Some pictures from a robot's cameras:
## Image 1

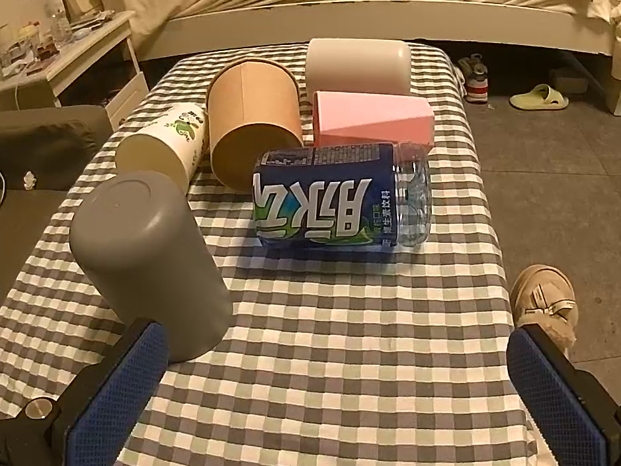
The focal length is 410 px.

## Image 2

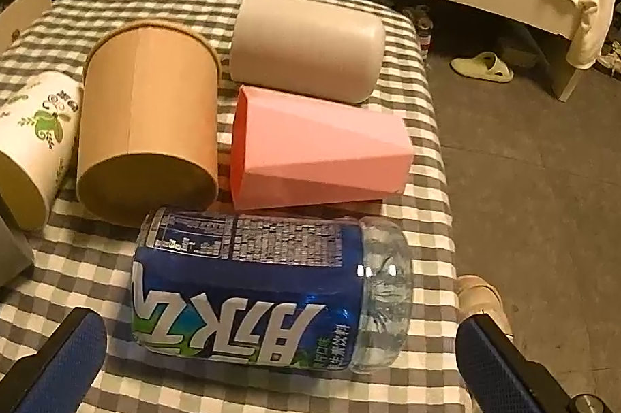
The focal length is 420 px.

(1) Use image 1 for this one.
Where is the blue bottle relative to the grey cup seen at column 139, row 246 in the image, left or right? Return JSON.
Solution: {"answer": "right"}
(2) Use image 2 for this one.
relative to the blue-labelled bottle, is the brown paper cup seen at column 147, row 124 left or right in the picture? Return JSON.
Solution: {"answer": "left"}
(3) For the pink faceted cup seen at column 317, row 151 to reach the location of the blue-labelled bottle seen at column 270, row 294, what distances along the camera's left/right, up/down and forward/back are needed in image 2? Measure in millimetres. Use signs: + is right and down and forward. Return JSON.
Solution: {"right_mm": -22, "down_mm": 57, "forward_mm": -61}
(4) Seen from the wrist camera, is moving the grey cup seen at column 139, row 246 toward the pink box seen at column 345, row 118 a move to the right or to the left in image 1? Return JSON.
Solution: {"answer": "right"}
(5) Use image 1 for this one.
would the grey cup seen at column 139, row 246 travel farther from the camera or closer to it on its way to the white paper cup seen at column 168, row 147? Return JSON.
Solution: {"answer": "farther"}
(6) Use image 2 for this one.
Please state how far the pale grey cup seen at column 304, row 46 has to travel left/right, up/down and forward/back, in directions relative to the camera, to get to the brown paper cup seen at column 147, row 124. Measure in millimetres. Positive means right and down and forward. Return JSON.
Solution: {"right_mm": -75, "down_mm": 65, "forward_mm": -83}
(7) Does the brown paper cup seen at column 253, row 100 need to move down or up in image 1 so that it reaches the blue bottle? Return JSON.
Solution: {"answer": "down"}
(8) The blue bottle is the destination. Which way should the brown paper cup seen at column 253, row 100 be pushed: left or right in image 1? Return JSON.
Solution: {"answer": "right"}
